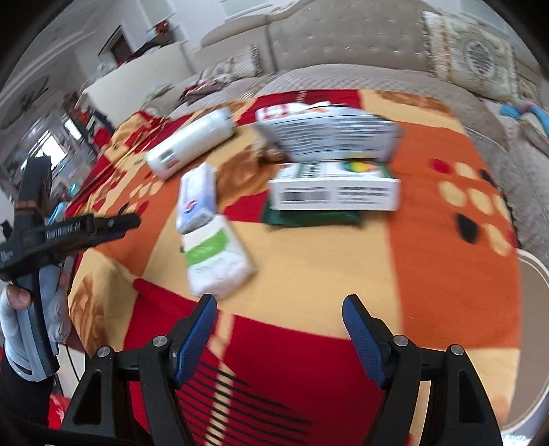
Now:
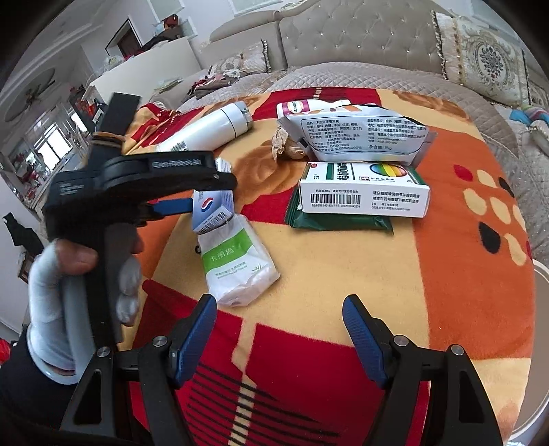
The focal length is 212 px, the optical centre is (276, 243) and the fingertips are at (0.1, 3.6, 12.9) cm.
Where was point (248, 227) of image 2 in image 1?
[227, 227]
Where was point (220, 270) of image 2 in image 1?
[200, 266]
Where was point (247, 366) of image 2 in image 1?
[224, 355]
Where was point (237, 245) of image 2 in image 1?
[216, 242]
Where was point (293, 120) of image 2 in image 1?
[264, 125]
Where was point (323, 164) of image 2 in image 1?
[296, 164]
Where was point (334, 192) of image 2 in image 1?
[303, 190]
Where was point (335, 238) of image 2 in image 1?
[308, 234]
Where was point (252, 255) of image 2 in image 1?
[229, 252]
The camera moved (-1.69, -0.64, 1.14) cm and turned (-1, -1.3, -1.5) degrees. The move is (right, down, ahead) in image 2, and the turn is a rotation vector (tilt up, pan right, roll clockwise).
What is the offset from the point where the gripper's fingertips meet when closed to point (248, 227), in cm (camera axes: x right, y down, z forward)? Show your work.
Same point in image 1: (227, 227)
Lens distortion: small
Without the rotation = (227, 227) rotated by (1, 1.3, 1.5) degrees = (232, 222)
Shift in x = 232 - 248 = -16 px
Pixels from centre = 232 - 276 = -44 px
Depth = (focal length * move right - pixels from centre * move ahead) / shift = (212 * (-1.69) - (-44) * 1.14) / (-16) = (-358.28 - (-50.16)) / (-16) = -308.12 / (-16) = 19.3 cm
Right of the camera = (x - centre x) * depth / focal length = (248 - 276) * 19.3 / 212 = -2.5 cm
Down from the camera = (y - centre y) * depth / focal length = (227 - 243) * 19.3 / 212 = -1.5 cm
From the fingertips = (right, down, depth) - fingertips = (-2.5, -1.5, 19.3) - (0.1, 3.6, 12.9) = (-2.6, -5.1, 6.4) cm
Between the fingers? no
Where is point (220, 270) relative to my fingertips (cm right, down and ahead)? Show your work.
Same point in image 1: (200, 266)
Lens distortion: too large to triangulate
Depth by eye: about 16.0 cm
Right of the camera: about -4.4 cm
Down from the camera: about 2.1 cm
From the fingertips = (right, down, depth) - fingertips = (-4.4, 2.1, 16.0) - (0.1, 3.6, 12.9) = (-4.5, -1.5, 3.1) cm
Between the fingers? no
